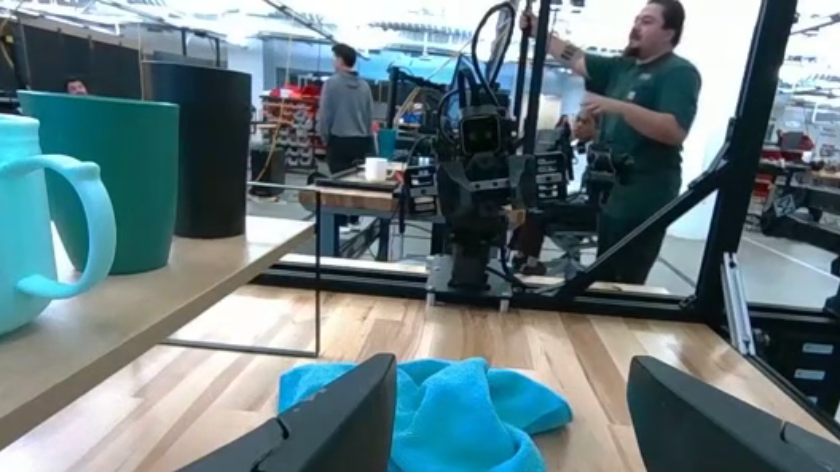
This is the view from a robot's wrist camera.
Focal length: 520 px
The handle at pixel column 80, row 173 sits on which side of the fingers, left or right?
Left
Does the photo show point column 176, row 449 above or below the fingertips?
Below
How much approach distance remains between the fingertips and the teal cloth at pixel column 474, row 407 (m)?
0.233 m
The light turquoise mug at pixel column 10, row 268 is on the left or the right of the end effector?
Left
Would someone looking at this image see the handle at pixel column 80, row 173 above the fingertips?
Yes
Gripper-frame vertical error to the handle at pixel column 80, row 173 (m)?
Up: 0.030 m
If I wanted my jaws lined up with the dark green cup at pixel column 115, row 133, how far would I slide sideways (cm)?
Left: 21.1 cm
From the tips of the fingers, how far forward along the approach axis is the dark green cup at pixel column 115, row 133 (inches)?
7.9 in
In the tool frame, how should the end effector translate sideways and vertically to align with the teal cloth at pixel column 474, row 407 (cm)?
Left: 1.2 cm, down: 15.6 cm
